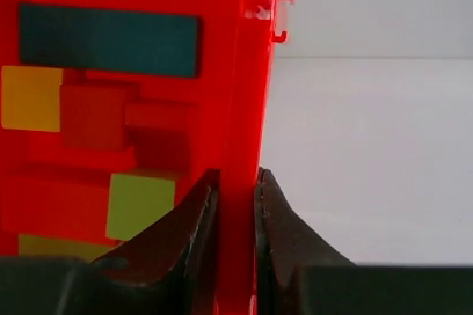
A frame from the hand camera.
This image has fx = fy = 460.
On the screen, which way vertically is the yellow cube @ (29, 86) from the green cube @ (143, 193)? Up or down?
Answer:
up
The yellow cube @ (29, 86) stays where it is. Does the green cube @ (143, 193) need to be moved left or right to reach it?
Answer:
left
Please say whether the yellow cube @ (29, 86) is too wide for gripper fingers that open to 0.05 meters. Reply YES or NO.
Answer:
NO
